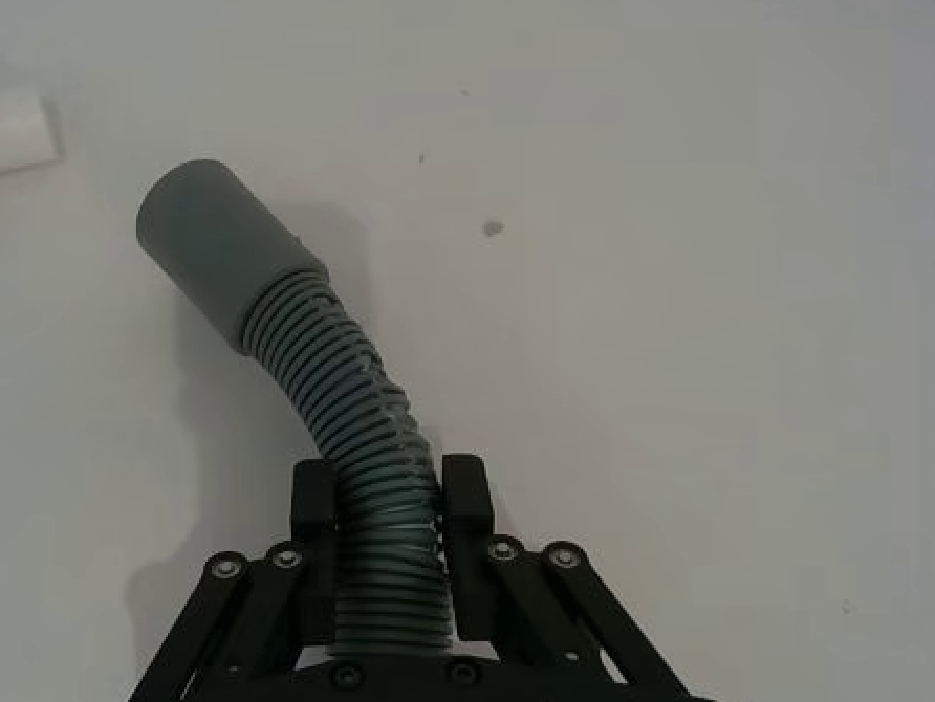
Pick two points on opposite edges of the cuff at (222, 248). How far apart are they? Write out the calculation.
Physical size ≈ 2.5 cm
Endpoints: (180, 287), (267, 208)
Size in the image = sqrt((267 - 180)^2 + (287 - 208)^2) = 118 px
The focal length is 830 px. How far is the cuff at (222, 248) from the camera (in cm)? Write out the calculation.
Depth = focal length * physical size / size in the image = 830 * 2.5 / 118 = 17.6 cm
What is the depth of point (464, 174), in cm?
20.0
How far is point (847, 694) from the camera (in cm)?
15.7
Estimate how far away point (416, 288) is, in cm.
18.8
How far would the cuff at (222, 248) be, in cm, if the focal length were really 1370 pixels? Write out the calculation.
Depth = focal length * physical size / size in the image = 1370 * 2.5 / 118 = 29.0 cm
